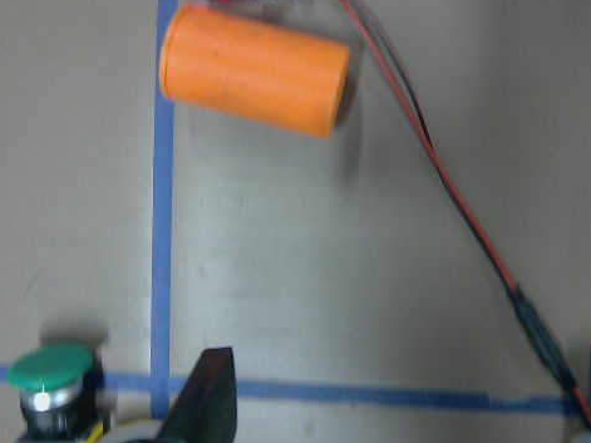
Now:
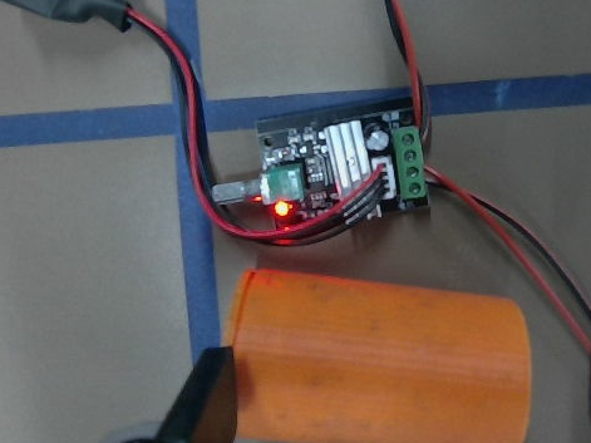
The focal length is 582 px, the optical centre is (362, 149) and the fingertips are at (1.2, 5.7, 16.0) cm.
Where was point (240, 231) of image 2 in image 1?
out of view
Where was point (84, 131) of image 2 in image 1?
out of view
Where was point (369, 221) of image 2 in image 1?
[275, 2]
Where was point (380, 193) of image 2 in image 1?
out of view
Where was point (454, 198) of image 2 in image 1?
out of view
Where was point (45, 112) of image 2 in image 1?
out of view
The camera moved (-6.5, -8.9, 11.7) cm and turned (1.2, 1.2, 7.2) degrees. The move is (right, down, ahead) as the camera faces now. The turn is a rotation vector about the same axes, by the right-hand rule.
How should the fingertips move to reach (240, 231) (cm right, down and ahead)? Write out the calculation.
In image 1: out of view, so can't triangulate
Depth by eye ≈ 17.2 cm
Right of the camera = (x - centre x) * depth / focal length = (240 - 362) * 17.2 / 582 = -3.6 cm
Down from the camera = (y - centre y) * depth / focal length = (231 - 149) * 17.2 / 582 = 2.4 cm
From the fingertips = (right, down, depth) - fingertips = (-3.6, 2.4, 17.2) - (1.2, 5.7, 16.0) = (-4.8, -3.3, 1.2) cm
Between the fingers? no
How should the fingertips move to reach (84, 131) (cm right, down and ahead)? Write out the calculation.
In image 1: out of view, so can't triangulate
Depth by eye ≈ 18.8 cm
Right of the camera = (x - centre x) * depth / focal length = (84 - 362) * 18.8 / 582 = -9.0 cm
Down from the camera = (y - centre y) * depth / focal length = (131 - 149) * 18.8 / 582 = -0.6 cm
From the fingertips = (right, down, depth) - fingertips = (-9.0, -0.6, 18.8) - (1.2, 5.7, 16.0) = (-10.2, -6.3, 2.8) cm
Between the fingers? no
